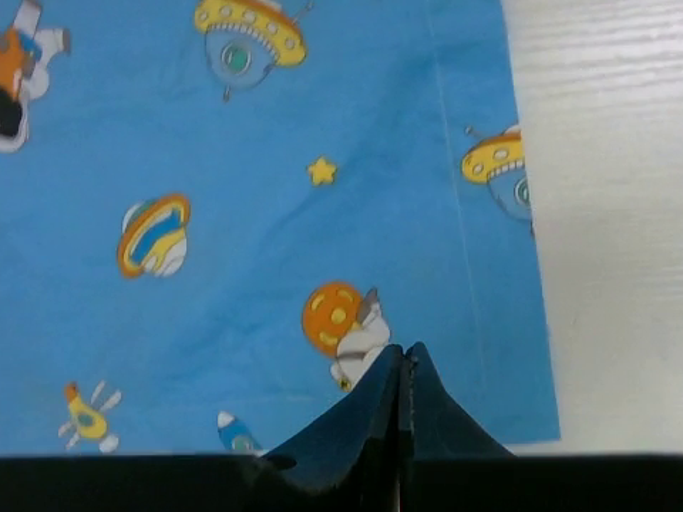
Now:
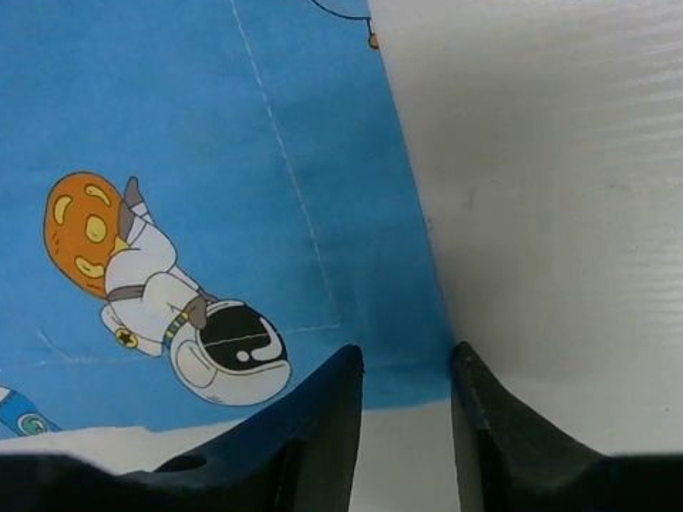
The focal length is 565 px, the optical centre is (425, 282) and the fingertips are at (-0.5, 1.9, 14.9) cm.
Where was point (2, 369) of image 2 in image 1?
[235, 401]
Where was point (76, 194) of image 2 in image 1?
[329, 294]
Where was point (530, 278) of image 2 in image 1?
[603, 370]
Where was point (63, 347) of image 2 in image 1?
[293, 389]
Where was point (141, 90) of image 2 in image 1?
[392, 242]
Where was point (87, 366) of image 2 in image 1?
[303, 403]
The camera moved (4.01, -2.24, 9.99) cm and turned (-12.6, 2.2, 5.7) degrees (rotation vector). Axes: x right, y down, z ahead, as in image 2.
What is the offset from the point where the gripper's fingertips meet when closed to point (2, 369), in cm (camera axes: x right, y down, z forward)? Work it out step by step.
In image 1: (235, 401)
Lens distortion: small
Without the rotation = (235, 401) rotated by (12.6, -2.2, -5.7) degrees = (222, 295)
Shift in x = 222 - 2 = 220 px
Pixels from centre = 222 - 425 = -203 px
Depth = (focal length * move right - pixels from centre * move ahead) / shift = (565 * 4.01 - (-203) * 9.99) / 220 = (2265.65 - (-2027.97)) / 220 = 4293.62 / 220 = 19.5 cm
Right of the camera ~ -14.8 cm
Down from the camera ~ 3.0 cm
From the fingertips = (right, down, depth) - fingertips = (-14.8, 3.0, 19.5) - (-0.5, 1.9, 14.9) = (-14.3, 1.1, 4.6) cm
Between the fingers? no
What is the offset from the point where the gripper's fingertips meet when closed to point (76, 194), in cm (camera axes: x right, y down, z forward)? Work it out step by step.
In image 1: (329, 294)
Lens distortion: small
Without the rotation = (329, 294) rotated by (12.6, -2.2, -5.7) degrees = (300, 179)
Shift in x = 300 - 76 = 224 px
Pixels from centre = 300 - 425 = -125 px
Depth = (focal length * move right - pixels from centre * move ahead) / shift = (565 * 4.01 - (-125) * 9.99) / 224 = (2265.65 - (-1248.75)) / 224 = 3514.4 / 224 = 15.7 cm
Right of the camera = (x - centre x) * depth / focal length = (76 - 425) * 15.7 / 565 = -9.7 cm
Down from the camera = (y - centre y) * depth / focal length = (194 - 282) * 15.7 / 565 = -2.4 cm
From the fingertips = (right, down, depth) - fingertips = (-9.7, -2.4, 15.7) - (-0.5, 1.9, 14.9) = (-9.2, -4.3, 0.8) cm
Between the fingers? no
